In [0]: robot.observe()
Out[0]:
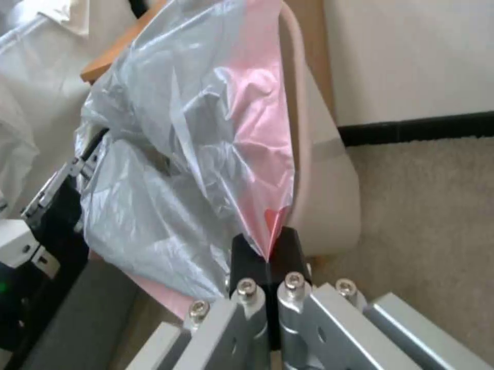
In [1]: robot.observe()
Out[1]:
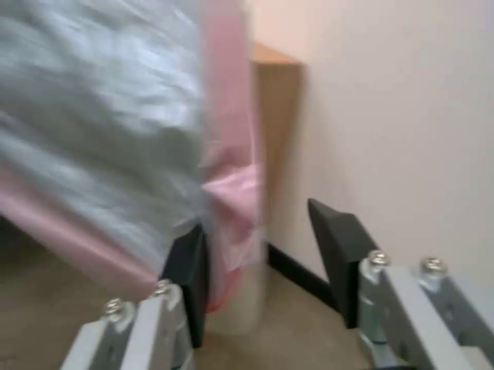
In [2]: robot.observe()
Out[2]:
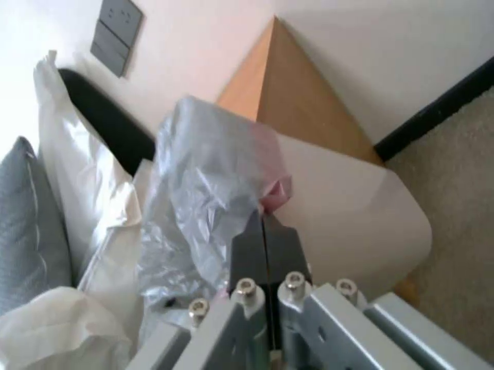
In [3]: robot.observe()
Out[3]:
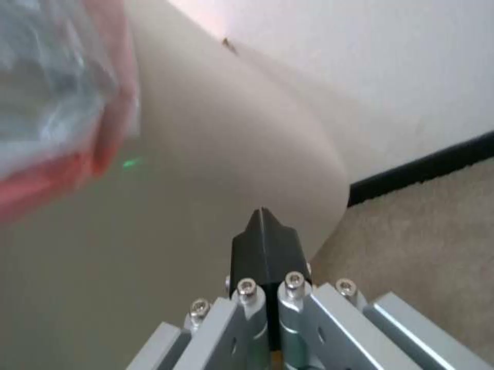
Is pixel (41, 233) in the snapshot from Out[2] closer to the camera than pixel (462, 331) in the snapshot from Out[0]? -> no
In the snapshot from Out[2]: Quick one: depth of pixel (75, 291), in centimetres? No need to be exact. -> 48
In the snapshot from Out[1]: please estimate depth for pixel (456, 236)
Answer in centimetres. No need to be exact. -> 54
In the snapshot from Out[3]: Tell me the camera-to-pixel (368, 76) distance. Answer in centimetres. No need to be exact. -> 55
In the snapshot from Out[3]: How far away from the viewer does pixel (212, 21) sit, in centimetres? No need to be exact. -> 55
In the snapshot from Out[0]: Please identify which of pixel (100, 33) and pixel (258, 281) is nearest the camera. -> pixel (258, 281)
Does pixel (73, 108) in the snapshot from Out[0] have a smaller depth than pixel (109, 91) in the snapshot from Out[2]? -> yes
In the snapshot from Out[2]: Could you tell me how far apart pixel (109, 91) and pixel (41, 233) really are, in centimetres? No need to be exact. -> 34
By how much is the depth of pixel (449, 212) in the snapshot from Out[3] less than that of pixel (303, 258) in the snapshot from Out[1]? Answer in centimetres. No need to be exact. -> 17
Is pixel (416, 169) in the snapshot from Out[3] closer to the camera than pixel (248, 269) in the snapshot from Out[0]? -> no
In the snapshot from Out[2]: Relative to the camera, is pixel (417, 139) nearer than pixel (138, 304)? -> no
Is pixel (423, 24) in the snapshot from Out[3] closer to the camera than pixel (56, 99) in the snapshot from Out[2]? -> yes
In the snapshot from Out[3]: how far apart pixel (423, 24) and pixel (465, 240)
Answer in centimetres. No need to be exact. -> 34
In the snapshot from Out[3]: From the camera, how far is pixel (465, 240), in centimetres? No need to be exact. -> 52
